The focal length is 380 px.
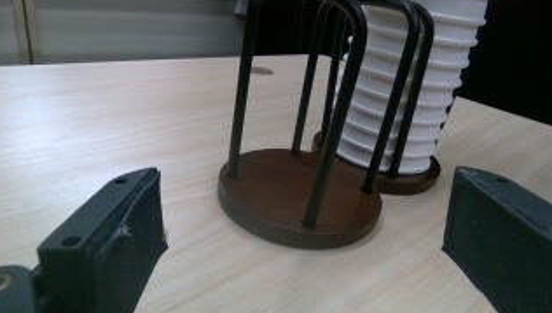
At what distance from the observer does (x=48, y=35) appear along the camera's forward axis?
4.294 feet

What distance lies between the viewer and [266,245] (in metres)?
0.21

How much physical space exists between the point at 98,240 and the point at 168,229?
0.472 feet

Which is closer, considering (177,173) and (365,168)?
(177,173)

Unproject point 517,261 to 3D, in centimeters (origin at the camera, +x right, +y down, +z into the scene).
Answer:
(4.1, 1.8, 6.4)

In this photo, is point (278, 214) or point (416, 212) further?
point (416, 212)

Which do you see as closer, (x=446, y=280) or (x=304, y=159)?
(x=446, y=280)

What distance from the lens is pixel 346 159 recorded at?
0.29 metres

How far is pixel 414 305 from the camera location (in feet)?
0.60

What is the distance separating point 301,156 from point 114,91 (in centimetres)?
23.1

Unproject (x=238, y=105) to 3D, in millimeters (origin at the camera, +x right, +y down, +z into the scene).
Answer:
(-22, -29, 221)

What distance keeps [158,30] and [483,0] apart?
154.7 cm

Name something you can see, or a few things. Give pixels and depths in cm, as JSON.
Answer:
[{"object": "holder", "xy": [299, 198], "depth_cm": 23.4}]

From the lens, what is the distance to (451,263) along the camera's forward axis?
0.22m

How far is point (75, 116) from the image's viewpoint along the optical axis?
32.6 centimetres

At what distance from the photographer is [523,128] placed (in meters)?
0.50

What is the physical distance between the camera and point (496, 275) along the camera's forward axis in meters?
0.07

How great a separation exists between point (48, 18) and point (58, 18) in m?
0.03
